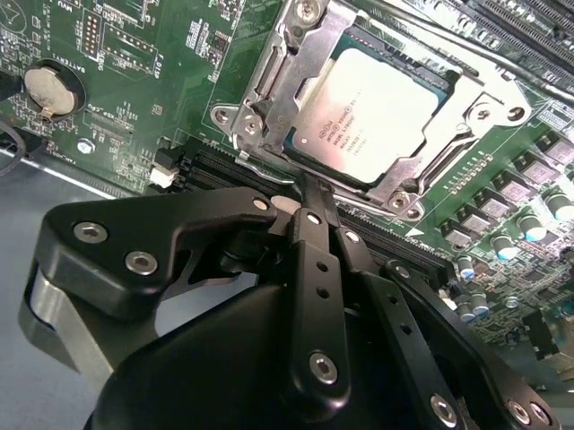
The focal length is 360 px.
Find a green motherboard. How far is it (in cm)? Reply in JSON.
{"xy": [126, 81], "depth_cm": 14.2}
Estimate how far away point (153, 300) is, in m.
0.069
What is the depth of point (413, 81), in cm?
11.8
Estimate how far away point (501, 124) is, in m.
0.129
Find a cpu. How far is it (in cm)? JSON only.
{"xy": [376, 107], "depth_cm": 12.6}
